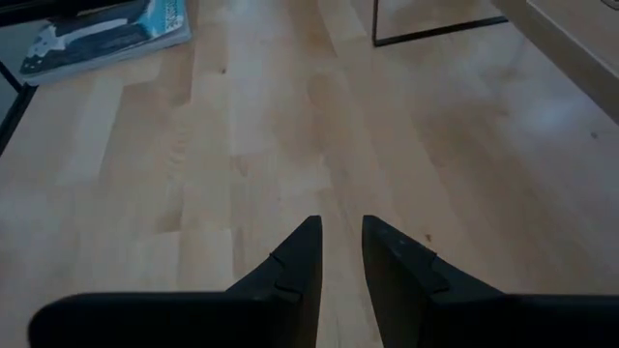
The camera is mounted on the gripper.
Q: Measure the straight-line distance from the spot at pixel (330, 267) to the spot at pixel (512, 162). I need it in centimetres.
A: 17.6cm
Q: Measure the straight-line distance from the spot at pixel (307, 115) to the spot at pixel (439, 197). I need it in centimetres.
A: 14.7cm
Q: Measure the straight-line distance from the spot at pixel (355, 83) to the spot at pixel (339, 165). I need it in centimetres.
A: 11.0cm
Q: The spot at pixel (330, 267) vs the spot at pixel (307, 115): is the first one nearer the camera? Answer yes or no.
A: yes
Q: How far back is the spot at pixel (355, 83) relative to the spot at pixel (339, 165), as seen by the camera? I need it in centimetres.
A: 5.9cm
Q: The spot at pixel (439, 197) is how far from the camera? I need it in centimetres.
A: 25.0cm
Q: How far is the spot at pixel (512, 162) from where the picture was taken? I need it in centimetres.
A: 26.2cm
Q: How far away does the spot at pixel (500, 23) sit from the point where this was shot? I need it in centimetres.
A: 37.2cm
